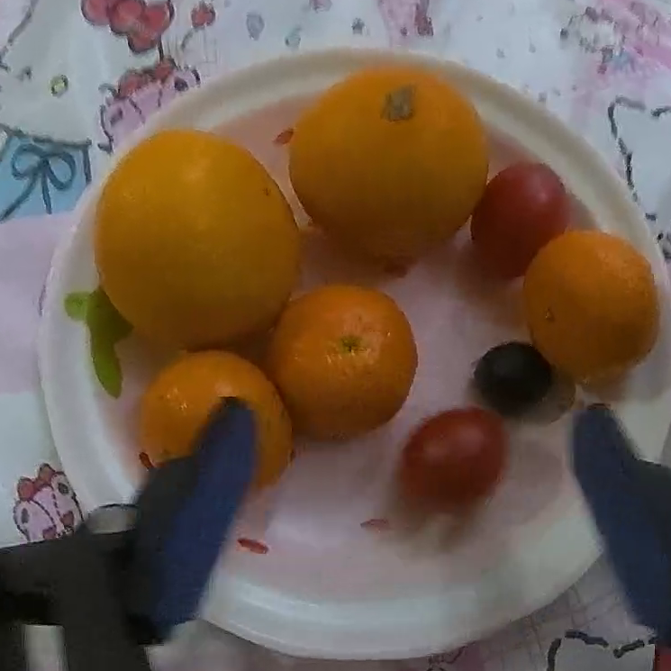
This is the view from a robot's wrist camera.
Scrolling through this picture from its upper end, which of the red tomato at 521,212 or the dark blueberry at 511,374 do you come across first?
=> The red tomato
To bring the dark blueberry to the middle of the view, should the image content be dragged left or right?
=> Left
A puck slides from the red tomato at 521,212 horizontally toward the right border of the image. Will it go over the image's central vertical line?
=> No
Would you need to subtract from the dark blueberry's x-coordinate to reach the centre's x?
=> Yes
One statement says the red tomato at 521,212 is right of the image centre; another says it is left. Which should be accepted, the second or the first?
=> The first
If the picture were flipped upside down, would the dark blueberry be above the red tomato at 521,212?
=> Yes
